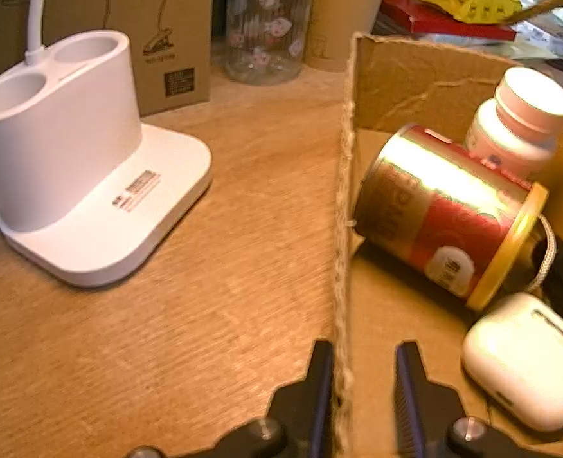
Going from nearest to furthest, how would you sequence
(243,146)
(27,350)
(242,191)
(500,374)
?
1. (500,374)
2. (27,350)
3. (242,191)
4. (243,146)

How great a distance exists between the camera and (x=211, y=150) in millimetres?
227

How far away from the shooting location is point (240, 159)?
0.726 feet

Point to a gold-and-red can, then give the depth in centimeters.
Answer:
(446, 213), 12.6 centimeters

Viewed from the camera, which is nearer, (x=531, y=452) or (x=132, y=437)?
(x=531, y=452)

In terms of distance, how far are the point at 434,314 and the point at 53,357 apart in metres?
0.156

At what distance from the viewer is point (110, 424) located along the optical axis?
4.59 inches

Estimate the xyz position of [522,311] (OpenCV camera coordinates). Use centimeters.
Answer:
(8.8, 3.0, 12.3)

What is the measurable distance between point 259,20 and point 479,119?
0.570ft

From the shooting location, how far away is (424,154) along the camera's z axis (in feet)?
0.440

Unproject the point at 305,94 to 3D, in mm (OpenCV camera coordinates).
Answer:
(15, -99, 282)

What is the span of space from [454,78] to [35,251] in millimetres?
241

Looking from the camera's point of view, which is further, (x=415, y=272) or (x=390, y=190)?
(x=415, y=272)

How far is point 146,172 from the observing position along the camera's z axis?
19.1cm

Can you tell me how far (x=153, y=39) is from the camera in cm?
22.1

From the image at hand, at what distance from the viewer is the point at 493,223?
0.385 ft

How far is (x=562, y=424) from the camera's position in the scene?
0.098 metres

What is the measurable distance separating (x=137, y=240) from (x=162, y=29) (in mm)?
143

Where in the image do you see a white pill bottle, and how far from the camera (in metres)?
[525,116], 0.133 metres

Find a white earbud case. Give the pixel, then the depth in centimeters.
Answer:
[527,358], 11.0 centimeters

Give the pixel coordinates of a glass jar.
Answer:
(268, 20)
